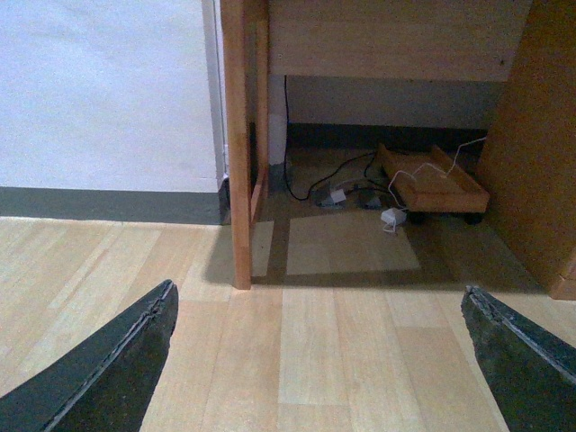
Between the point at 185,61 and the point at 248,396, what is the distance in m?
0.80

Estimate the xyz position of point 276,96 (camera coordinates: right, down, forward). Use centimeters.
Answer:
(-3.4, -38.3, 110.5)

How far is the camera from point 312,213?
1.16 m

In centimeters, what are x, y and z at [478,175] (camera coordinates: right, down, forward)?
(66.8, -16.2, 125.1)

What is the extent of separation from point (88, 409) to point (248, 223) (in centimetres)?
70.8

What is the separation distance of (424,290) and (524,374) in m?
0.85

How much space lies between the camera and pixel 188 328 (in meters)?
0.75

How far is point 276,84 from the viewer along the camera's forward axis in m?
1.09

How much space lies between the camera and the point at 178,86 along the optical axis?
95.9 cm

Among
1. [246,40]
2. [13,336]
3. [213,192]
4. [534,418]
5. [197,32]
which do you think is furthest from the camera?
[213,192]

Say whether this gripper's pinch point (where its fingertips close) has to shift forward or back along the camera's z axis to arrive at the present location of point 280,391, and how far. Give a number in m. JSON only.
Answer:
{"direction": "forward", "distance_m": 0.528}

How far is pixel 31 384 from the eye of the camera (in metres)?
0.06

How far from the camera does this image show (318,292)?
85.3 cm

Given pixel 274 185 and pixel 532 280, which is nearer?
pixel 532 280

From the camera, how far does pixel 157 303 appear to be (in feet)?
0.28

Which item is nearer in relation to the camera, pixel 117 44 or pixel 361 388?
pixel 361 388

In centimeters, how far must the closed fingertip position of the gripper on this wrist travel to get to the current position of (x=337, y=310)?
73.2

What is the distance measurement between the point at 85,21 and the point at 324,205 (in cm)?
82.5

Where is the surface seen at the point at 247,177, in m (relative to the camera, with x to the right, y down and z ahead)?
(-0.079, -0.086, 0.714)

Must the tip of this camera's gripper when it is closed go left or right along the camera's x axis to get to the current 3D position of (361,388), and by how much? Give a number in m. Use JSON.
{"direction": "right", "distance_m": 0.122}

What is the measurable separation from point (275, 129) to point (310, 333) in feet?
2.23

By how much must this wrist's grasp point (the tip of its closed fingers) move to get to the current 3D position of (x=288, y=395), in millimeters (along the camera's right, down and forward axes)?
(-8, 283, 523)

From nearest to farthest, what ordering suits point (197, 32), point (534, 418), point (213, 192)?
point (534, 418)
point (197, 32)
point (213, 192)

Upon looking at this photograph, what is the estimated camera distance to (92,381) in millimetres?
64

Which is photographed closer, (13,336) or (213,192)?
(13,336)

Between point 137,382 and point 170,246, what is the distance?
0.97 metres

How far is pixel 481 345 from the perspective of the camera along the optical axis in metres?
0.09
